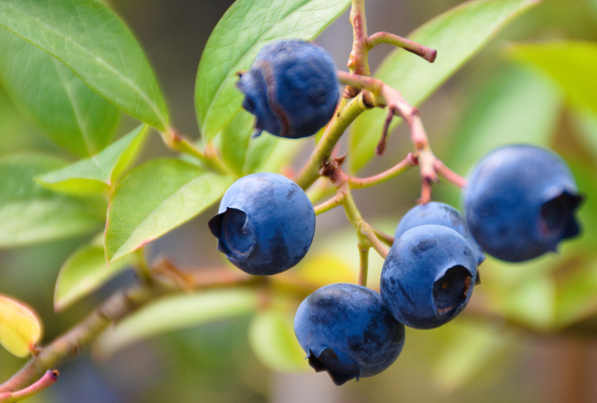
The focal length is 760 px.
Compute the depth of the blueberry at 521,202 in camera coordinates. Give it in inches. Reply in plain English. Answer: Its depth is about 3.7 inches.
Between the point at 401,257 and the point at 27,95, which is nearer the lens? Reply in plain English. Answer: The point at 401,257 sits closer.
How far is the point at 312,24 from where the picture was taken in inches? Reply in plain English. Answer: I'd say 4.4 inches.
